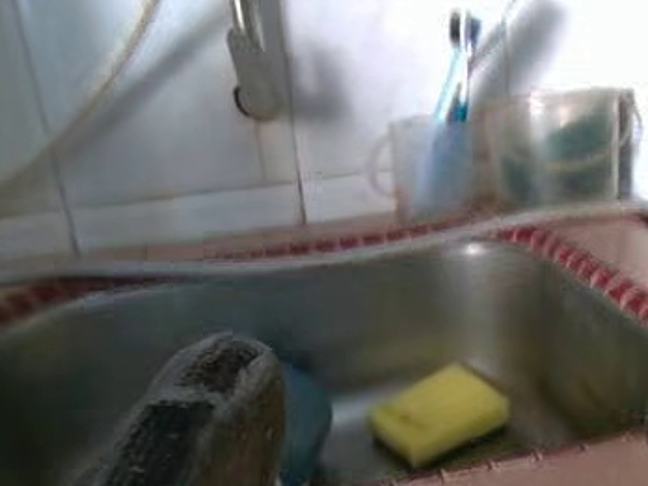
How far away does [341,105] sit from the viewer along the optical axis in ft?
2.088

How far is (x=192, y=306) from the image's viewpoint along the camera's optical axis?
22.41 inches

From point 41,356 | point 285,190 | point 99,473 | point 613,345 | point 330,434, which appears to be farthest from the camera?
point 285,190

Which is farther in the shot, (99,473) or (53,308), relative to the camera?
(53,308)

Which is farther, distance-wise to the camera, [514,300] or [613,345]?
[514,300]

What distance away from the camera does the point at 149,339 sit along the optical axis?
1.870 feet

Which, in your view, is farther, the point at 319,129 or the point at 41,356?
the point at 319,129

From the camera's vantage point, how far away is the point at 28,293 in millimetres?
554

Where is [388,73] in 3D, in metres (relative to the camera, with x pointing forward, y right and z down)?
(0.635, 0.055, -0.139)

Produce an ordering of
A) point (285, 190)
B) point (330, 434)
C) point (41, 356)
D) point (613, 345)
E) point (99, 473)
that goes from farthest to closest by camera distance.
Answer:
1. point (285, 190)
2. point (330, 434)
3. point (41, 356)
4. point (613, 345)
5. point (99, 473)

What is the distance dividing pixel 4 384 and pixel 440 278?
31.4 cm

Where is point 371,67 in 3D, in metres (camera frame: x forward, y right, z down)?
(0.631, 0.041, -0.143)

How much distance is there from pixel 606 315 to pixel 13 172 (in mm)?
447

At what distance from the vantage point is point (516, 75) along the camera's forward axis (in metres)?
0.649

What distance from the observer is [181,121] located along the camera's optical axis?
622mm

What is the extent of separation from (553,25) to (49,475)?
1.742ft

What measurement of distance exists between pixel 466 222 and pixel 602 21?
0.210 metres

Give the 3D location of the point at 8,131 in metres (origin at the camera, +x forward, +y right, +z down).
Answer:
(0.606, -0.235, -0.082)

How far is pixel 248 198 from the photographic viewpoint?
0.645m

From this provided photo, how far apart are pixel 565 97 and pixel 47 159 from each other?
413 millimetres

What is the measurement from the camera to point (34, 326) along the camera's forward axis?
0.532m

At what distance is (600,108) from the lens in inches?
22.01
